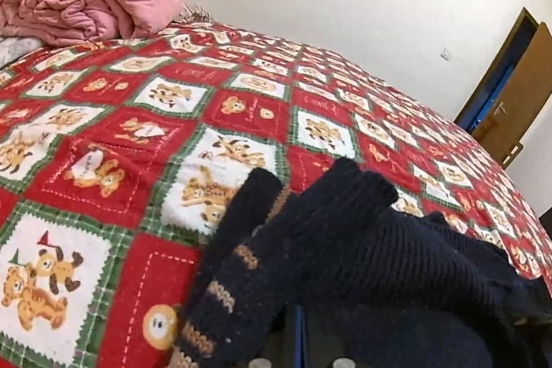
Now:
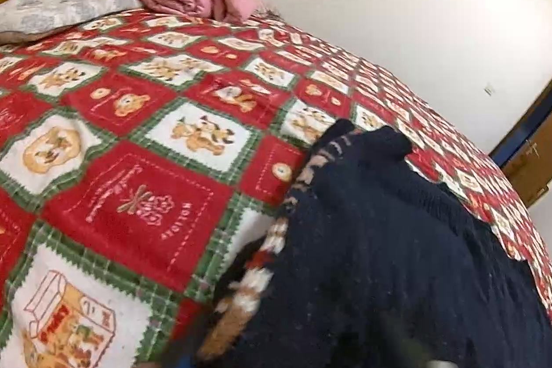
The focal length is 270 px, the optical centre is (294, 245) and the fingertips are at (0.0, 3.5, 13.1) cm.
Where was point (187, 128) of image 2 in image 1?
[20, 275]
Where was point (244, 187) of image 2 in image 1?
out of view
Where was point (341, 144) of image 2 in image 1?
[252, 256]
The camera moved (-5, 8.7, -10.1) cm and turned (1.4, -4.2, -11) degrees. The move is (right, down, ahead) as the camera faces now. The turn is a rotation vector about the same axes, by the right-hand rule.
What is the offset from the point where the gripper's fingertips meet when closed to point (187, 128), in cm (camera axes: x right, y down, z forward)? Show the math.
In image 1: (20, 275)
Lens distortion: too large to triangulate
Estimated depth ≈ 19.5 cm
Right of the camera ≈ -8.9 cm
Down from the camera ≈ -9.6 cm
From the fingertips = (right, down, depth) − fingertips = (-8.9, -9.6, 19.5) − (0.0, 3.5, 13.1) = (-8.9, -13.1, 6.4) cm
Between the fingers? no
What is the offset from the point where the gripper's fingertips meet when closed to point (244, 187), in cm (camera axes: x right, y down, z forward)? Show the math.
In image 1: out of view, so can't triangulate
Estimated depth ≈ 18.3 cm
Right of the camera = (x − centre x) × depth ÷ focal length = (244 − 294) × 18.3 ÷ 270 = -3.4 cm
Down from the camera = (y − centre y) × depth ÷ focal length = (187 − 245) × 18.3 ÷ 270 = -3.9 cm
From the fingertips = (right, down, depth) − fingertips = (-3.4, -3.9, 18.3) − (0.0, 3.5, 13.1) = (-3.4, -7.4, 5.2) cm
Between the fingers? no
